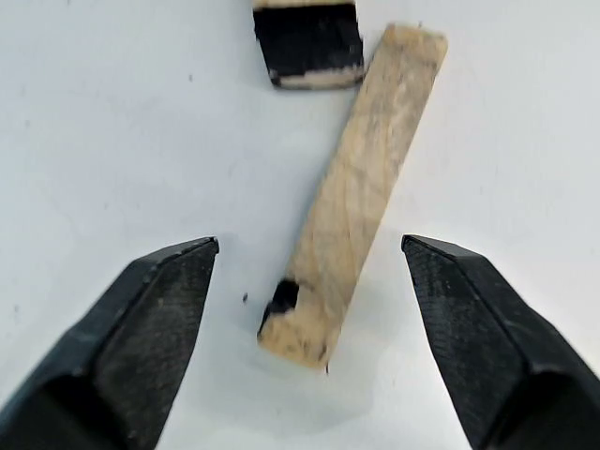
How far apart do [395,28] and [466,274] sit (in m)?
0.104

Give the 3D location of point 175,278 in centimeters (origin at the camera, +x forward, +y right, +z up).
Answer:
(7.1, -3.3, -1.1)

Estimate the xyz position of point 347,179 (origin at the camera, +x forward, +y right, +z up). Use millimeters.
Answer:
(105, 16, 21)

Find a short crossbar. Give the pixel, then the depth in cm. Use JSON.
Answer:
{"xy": [360, 187], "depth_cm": 10.5}

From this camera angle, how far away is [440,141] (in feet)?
0.377

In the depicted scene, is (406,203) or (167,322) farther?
(406,203)

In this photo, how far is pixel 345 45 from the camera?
0.367ft

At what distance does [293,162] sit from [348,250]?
41mm

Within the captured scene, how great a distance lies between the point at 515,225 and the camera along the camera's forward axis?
4.43 inches

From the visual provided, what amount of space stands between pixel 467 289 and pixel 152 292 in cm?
6.9

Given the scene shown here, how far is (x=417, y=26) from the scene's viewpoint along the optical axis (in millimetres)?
119

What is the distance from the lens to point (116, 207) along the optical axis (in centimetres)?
11.5

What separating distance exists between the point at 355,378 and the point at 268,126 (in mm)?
102

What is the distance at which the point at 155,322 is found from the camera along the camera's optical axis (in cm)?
6.3

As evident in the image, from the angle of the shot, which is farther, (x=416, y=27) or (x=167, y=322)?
(x=416, y=27)

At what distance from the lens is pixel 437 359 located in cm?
7.6

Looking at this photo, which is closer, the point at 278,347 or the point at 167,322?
the point at 167,322

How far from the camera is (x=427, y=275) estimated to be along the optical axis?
0.272 ft
